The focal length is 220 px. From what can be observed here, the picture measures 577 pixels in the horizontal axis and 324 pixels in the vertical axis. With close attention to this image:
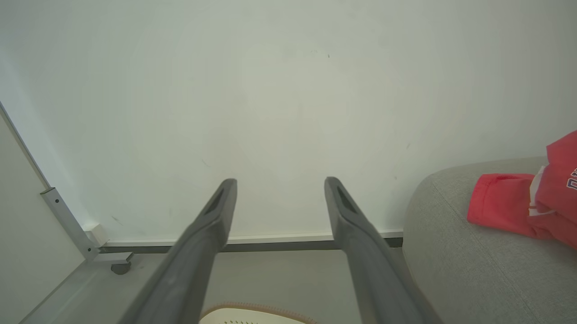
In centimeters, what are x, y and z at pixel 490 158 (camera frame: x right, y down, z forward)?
(49.2, -5.1, 53.3)

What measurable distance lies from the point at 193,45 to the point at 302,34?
26.1cm

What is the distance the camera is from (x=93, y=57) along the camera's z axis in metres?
0.566

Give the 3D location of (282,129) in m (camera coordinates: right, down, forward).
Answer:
(-0.020, -0.130, 0.580)

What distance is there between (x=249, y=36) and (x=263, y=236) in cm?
57.6

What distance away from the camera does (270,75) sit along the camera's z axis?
0.528 m

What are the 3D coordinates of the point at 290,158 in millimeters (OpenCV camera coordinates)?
(0, -58, 611)

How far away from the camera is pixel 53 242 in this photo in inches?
26.84

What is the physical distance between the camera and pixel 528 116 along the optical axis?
481 mm

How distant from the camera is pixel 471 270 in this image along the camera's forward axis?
29.2cm

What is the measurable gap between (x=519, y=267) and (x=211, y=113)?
0.648m

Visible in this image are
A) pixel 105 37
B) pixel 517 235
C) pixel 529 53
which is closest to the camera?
pixel 517 235

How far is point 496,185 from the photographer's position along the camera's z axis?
328 millimetres

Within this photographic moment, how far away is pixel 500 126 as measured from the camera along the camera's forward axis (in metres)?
0.500

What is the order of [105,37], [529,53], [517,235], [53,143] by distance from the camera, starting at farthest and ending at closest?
[53,143]
[105,37]
[529,53]
[517,235]

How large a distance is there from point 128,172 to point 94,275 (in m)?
0.447

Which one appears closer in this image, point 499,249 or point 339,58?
point 499,249

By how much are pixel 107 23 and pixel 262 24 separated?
1.296 feet

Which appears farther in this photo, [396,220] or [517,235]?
[396,220]

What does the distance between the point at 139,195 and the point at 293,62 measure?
25.83 inches

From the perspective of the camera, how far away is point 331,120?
0.552m

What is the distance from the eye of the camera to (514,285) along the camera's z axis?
9.39 inches
